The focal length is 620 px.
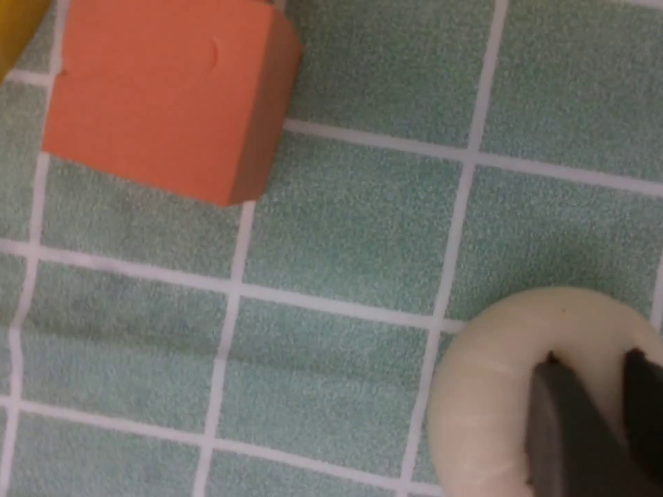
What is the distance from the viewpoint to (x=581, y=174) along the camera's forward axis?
132 mm

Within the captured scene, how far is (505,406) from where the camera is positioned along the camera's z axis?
4.37 inches

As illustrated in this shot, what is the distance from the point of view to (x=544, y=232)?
0.135 metres

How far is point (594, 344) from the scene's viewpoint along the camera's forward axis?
11.1 cm

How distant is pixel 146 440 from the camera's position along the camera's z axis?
0.506 ft

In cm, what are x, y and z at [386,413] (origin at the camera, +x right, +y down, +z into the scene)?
(1.3, 3.8, 14.3)

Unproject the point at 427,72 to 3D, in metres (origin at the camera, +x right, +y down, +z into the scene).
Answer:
(0.021, -0.037, 0.134)

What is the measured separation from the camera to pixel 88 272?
15.4 cm

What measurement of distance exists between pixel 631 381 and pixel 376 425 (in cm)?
5.8

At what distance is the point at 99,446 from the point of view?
0.157m

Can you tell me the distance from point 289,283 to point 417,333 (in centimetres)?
3.1

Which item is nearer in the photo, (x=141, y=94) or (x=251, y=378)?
(x=141, y=94)

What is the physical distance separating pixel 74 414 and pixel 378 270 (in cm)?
8.5

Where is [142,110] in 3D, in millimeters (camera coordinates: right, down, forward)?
(-33, -25, 113)

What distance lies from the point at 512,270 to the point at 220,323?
0.068 metres

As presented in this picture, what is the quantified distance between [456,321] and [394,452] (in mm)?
34

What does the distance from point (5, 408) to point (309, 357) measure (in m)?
0.081

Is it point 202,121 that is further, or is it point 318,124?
point 318,124

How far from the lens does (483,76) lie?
0.133m

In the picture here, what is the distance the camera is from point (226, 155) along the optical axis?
11.2 cm

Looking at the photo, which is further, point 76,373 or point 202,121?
point 76,373
